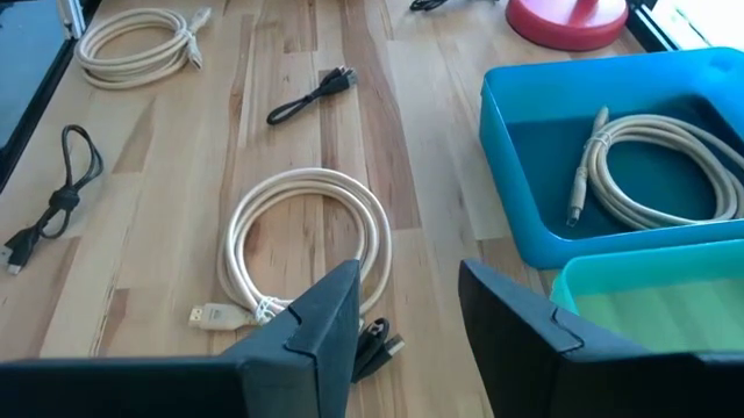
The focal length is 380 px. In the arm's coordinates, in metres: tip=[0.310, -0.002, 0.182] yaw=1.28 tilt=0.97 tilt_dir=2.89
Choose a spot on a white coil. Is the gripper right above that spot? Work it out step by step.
White coil: at (309, 232)
Going straight down, the gripper lands at: (408, 391)
Gap right in the image ≈ -0.084 m
Gap up in the image ≈ 0.129 m
Image right, in the arm's axes = (cos(yaw), sin(yaw)) = (cos(1.28), sin(1.28)) = (0.287, 0.958)
Image up, in the arm's axes = (-sin(yaw), cos(yaw)) = (-0.958, 0.287)
Move = gap right · image right + gap up · image up = -0.084 · (0.287, 0.958) + 0.129 · (-0.958, 0.287) = (-0.148, -0.043) m
New position = tip + move = (0.310, -0.002) + (-0.148, -0.043) = (0.162, -0.045) m
Length of the move = √((-0.148)² + (-0.043)²) = 0.154 m
Lined up (within 0.02 m)? 0.154 ≥ 0.02, so no
